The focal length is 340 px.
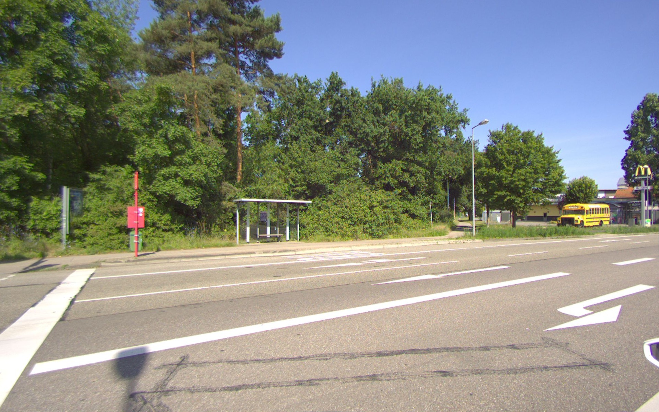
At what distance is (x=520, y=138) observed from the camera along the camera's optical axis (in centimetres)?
3180

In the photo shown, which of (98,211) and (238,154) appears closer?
(98,211)

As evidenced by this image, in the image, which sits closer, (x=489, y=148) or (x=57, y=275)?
(x=57, y=275)

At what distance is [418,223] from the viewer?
26.9 meters

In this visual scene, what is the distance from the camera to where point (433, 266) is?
9134 millimetres

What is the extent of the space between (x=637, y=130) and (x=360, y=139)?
60.2 m

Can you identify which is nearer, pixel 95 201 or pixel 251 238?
pixel 95 201

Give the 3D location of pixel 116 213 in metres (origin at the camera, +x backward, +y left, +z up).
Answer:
(-16.02, 10.21, -0.23)

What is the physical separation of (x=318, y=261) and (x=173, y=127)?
1103 cm

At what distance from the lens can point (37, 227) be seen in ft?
51.1

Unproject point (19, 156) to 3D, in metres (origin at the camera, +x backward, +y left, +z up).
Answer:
(-14.65, 13.55, 2.17)

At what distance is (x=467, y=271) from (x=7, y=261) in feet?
48.7

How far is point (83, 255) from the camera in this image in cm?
1233

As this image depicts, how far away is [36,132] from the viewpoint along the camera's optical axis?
16738 millimetres

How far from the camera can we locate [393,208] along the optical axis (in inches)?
967

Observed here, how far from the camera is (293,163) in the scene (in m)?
25.7

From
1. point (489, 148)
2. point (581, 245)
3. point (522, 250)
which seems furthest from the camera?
point (489, 148)

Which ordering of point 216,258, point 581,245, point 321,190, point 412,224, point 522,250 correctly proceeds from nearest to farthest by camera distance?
point 216,258
point 522,250
point 581,245
point 321,190
point 412,224

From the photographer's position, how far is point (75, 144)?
2251cm

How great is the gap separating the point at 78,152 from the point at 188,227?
36.8ft

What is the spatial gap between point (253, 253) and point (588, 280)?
35.6 feet

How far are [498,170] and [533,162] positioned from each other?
2.84 meters

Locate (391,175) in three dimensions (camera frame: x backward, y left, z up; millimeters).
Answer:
(-30514, -5410, 2834)
